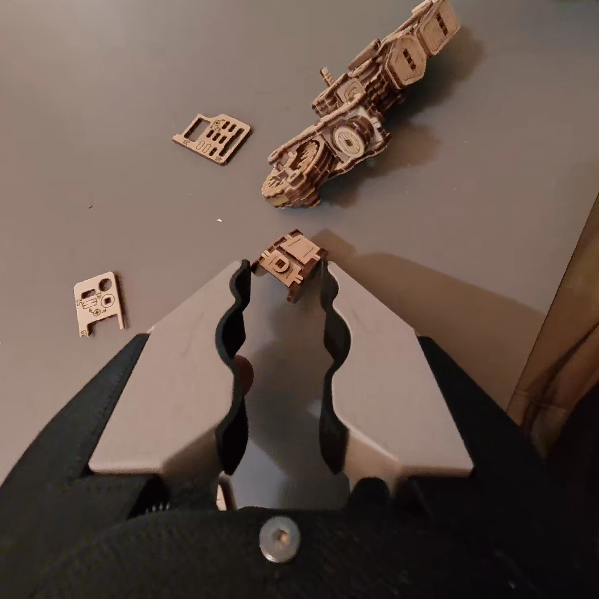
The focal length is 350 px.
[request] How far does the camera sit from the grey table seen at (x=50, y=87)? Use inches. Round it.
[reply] 9 inches
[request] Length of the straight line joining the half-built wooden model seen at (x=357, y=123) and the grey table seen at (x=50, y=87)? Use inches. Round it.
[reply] 9 inches
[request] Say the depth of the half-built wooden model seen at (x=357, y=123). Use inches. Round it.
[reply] 5 inches
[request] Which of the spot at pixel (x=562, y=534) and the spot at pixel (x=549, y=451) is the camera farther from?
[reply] The spot at pixel (x=549, y=451)
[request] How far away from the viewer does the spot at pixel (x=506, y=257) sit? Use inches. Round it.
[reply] 6 inches
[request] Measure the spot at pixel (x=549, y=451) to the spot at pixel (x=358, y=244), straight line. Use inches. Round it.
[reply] 6 inches
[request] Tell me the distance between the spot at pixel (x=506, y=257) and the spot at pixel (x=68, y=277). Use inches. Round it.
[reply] 9 inches
